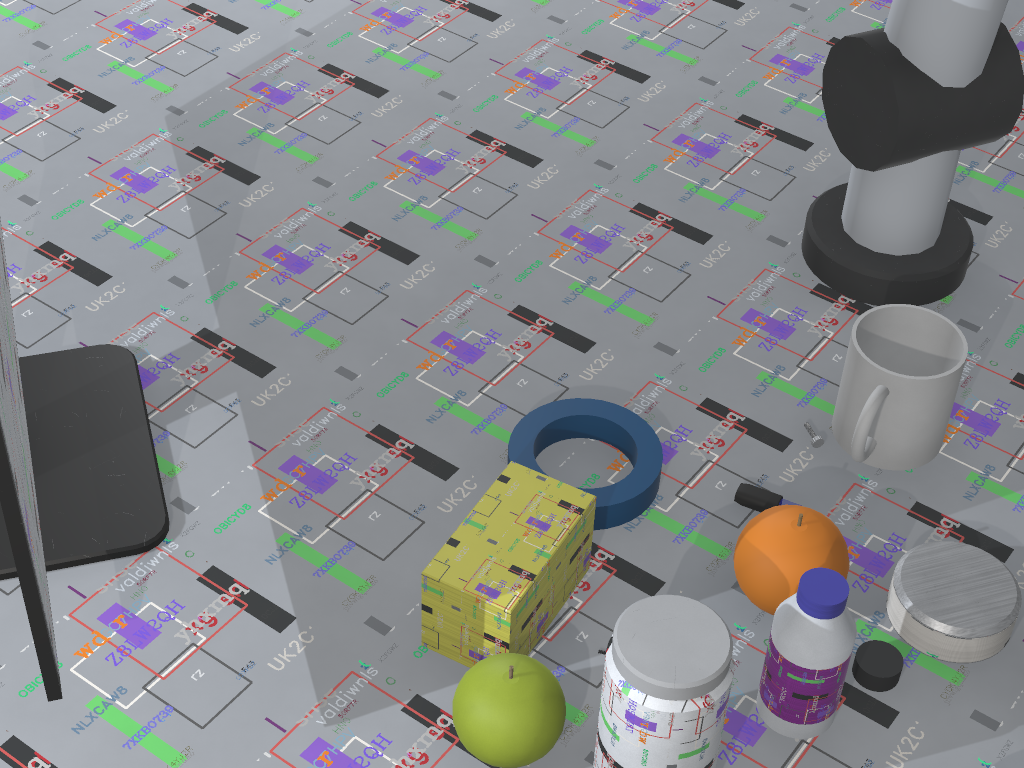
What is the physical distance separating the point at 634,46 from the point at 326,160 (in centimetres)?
35.6

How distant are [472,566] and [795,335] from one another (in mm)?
417

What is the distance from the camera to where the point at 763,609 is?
115.4 centimetres

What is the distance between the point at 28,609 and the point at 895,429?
0.639m

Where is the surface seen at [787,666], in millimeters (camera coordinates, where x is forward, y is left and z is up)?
(1058, -169, -173)

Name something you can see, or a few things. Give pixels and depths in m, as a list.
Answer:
- bottle (807,656): 1.043 m
- cap (877,666): 1.123 m

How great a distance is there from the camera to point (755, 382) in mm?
1347

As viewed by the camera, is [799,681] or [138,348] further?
[138,348]

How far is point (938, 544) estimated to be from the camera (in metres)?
1.178

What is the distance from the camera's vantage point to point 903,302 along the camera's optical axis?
1.412 metres

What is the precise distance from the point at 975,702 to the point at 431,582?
14.32 inches

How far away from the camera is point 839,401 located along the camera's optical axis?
4.222ft

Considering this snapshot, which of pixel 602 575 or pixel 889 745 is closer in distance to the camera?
pixel 889 745

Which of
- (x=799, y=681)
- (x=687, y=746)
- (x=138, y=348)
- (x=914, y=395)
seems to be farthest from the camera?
(x=138, y=348)

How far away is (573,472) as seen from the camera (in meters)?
1.267

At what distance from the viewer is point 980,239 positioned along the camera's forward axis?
149.4cm

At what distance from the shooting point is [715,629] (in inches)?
38.93

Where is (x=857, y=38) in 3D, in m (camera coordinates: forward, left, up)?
(1.317, -0.264, 0.264)
